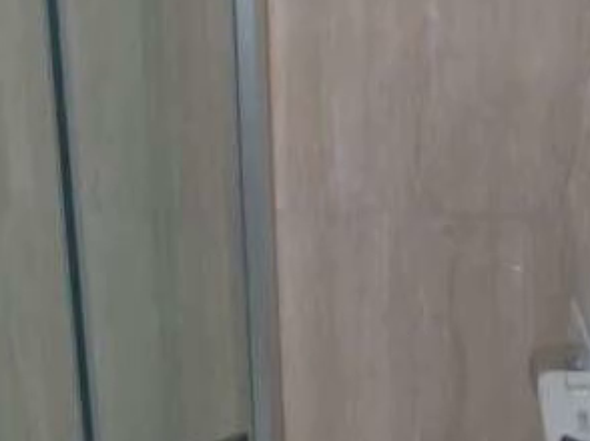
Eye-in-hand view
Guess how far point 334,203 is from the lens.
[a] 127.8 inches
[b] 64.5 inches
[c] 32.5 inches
c
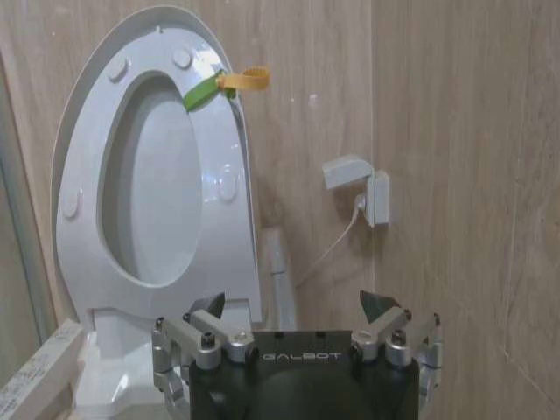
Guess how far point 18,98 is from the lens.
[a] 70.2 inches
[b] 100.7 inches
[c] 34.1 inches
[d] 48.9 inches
c
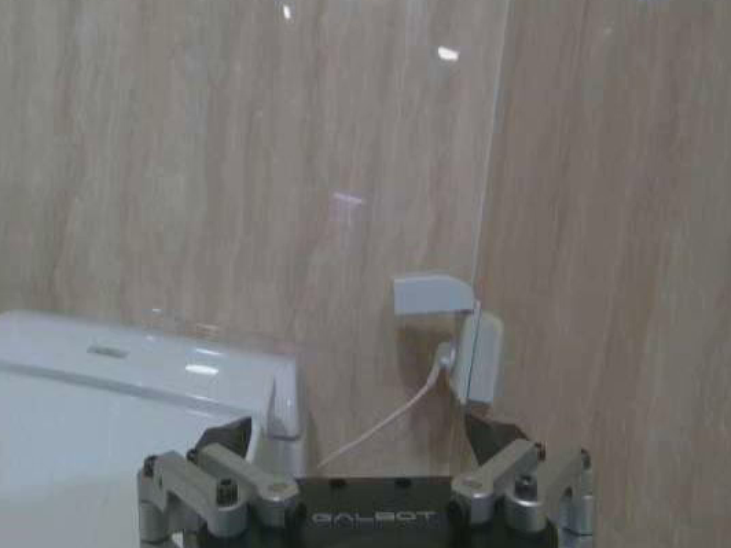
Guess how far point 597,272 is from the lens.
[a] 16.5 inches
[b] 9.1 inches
a
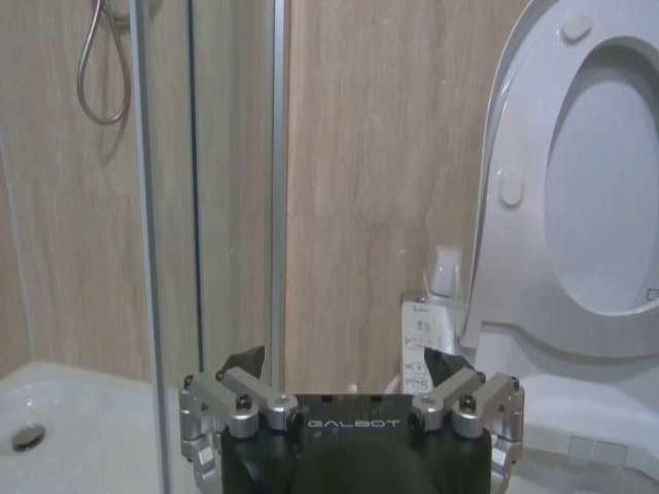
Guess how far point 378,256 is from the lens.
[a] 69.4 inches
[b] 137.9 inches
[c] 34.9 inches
c
